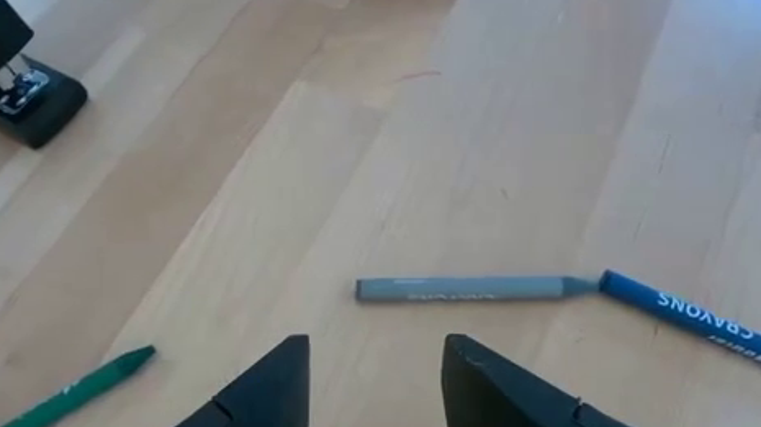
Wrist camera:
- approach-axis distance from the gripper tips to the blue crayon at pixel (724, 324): 7.2 centimetres.
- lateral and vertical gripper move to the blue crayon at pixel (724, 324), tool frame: 13.0 centimetres to the right, 2.4 centimetres down.
